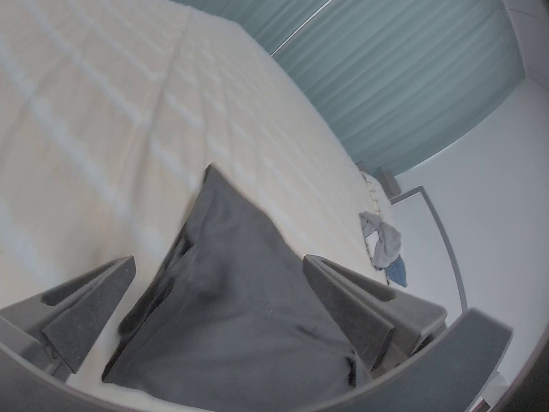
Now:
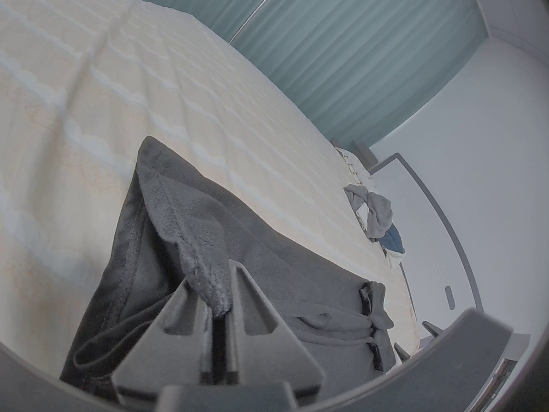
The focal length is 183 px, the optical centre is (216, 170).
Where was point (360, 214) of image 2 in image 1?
[369, 241]
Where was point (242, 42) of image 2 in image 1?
[284, 55]
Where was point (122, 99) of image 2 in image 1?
[187, 120]
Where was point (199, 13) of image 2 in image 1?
[246, 21]
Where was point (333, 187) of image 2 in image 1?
[347, 211]
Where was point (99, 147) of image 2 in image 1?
[173, 159]
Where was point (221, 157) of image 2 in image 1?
[253, 175]
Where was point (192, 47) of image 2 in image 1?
[238, 65]
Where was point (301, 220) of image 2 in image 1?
[308, 234]
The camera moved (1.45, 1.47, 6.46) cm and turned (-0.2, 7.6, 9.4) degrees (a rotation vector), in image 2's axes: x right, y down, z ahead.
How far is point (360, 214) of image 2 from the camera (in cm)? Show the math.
Same point in image 1: (369, 241)
Lens distortion: too large to triangulate
Estimated depth ≈ 53.1 cm
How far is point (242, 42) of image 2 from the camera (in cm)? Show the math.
Same point in image 1: (284, 55)
Lens distortion: too large to triangulate
Estimated depth ≈ 125.4 cm
